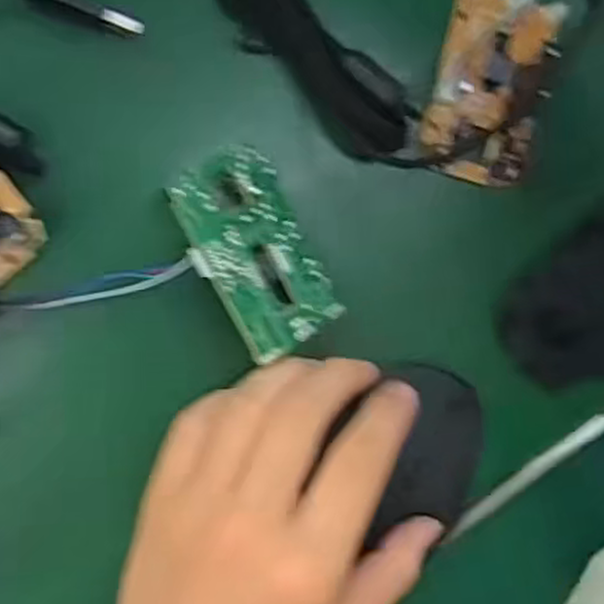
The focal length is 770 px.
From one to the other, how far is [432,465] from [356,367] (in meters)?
0.06

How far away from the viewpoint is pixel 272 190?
0.985 ft

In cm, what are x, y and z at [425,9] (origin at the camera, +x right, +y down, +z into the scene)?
(5.7, -13.7, 35.8)

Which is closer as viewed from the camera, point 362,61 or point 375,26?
point 362,61

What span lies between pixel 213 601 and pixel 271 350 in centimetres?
8.9

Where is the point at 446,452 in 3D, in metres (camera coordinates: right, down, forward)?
(0.060, 0.063, 0.331)

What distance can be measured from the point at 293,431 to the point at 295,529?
0.03 meters

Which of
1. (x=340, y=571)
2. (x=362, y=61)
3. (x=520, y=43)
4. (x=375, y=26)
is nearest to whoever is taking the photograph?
(x=340, y=571)

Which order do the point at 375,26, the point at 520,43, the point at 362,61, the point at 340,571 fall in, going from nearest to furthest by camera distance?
the point at 340,571 → the point at 362,61 → the point at 520,43 → the point at 375,26

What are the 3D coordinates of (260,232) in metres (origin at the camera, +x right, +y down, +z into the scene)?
(-0.016, -0.027, 0.293)

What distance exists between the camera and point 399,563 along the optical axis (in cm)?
30.5

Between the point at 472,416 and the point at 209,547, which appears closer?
the point at 209,547

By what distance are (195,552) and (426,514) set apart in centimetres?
10.5

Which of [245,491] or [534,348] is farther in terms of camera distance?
[534,348]

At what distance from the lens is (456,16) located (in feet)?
1.06

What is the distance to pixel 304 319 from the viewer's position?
299 millimetres

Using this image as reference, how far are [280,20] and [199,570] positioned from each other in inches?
8.16

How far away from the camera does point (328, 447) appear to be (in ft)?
0.90

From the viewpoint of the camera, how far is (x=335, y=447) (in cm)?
27.4

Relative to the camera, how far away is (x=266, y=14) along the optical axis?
0.30 m

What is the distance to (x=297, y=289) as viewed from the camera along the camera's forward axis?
30.0 centimetres

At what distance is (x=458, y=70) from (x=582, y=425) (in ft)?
0.53

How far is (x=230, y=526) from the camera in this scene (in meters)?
0.26
